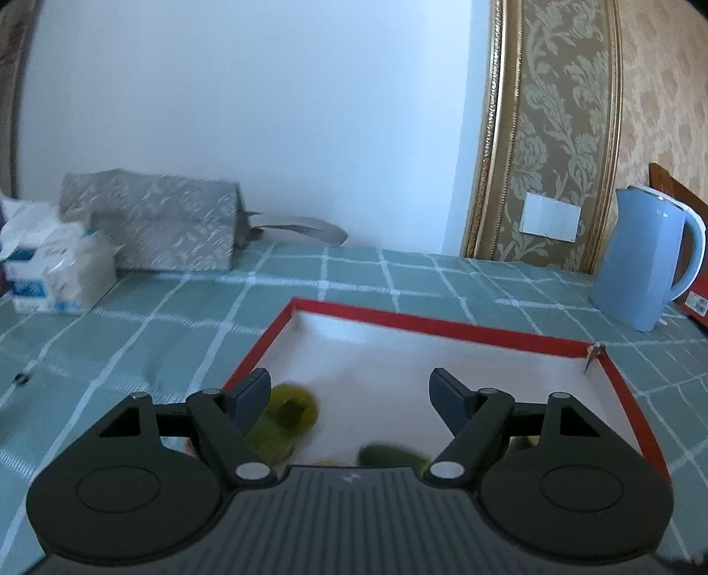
How far is the surface at (83, 382) from me, looking through this camera?
A. 347 mm
B. 67 mm
C. 116 mm
D. 201 mm

D

What is the depth value of the surface at (249, 164)?
A. 646 mm
B. 331 mm

A

Tell me the distance from the camera to the surface at (447, 245).
A. 450 mm
B. 729 mm

B

At what distance from the camera does the surface at (146, 313) appear?
A. 1139 mm
B. 309 mm
C. 161 mm
D. 593 mm

B

What depth would a depth sensor at the camera report for the surface at (434, 438)?
A. 460 mm
B. 999 mm
C. 211 mm

C

How far is the surface at (614, 180) from where the picture was taken?
A. 609 mm
B. 368 mm

A

is the camera less than 300 mm away from the surface at (296, 166)
A. Yes
B. No

B

Kindly provide the distance between the surface at (296, 166) and the surface at (146, 313).
A. 246 mm
B. 1669 mm
C. 466 mm
D. 882 mm

C

